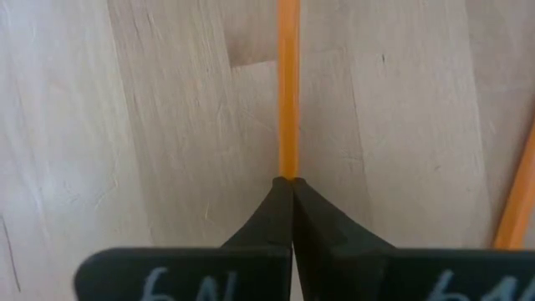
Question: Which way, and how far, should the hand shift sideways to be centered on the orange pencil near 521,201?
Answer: About 72 millimeters right.

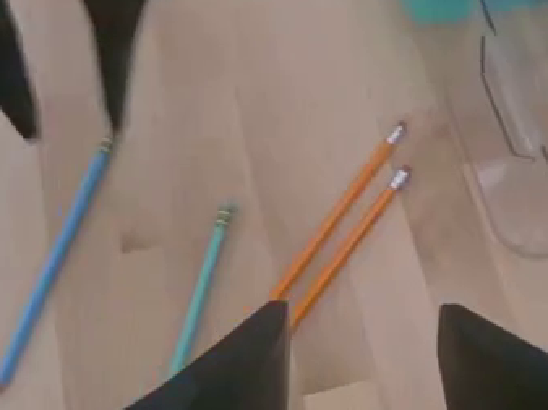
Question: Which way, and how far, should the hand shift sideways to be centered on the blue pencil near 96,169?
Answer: About 161 millimeters left.

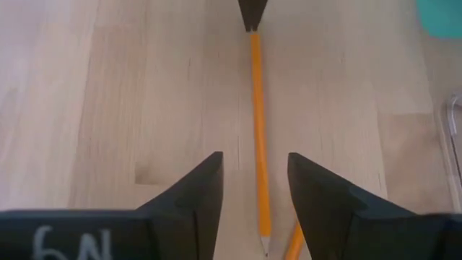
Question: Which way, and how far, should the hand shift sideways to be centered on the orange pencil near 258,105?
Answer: About 12 millimeters right.

